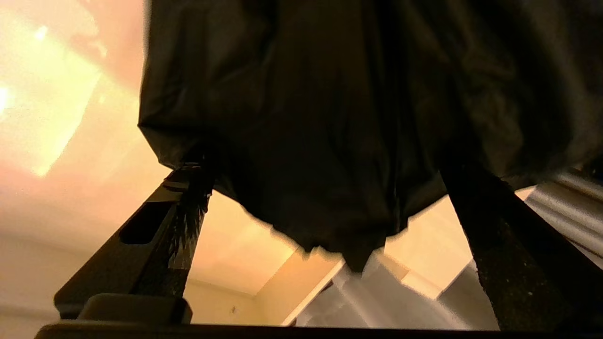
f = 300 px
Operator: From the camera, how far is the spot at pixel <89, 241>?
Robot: 29.9 cm
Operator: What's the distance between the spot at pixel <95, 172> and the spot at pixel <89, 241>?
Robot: 8.0 cm
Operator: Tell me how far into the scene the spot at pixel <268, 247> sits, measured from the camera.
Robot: 40.6 cm
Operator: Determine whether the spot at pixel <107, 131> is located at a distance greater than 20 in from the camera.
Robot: no
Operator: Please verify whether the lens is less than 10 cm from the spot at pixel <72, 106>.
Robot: no
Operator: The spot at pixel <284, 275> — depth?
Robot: 42.7 cm
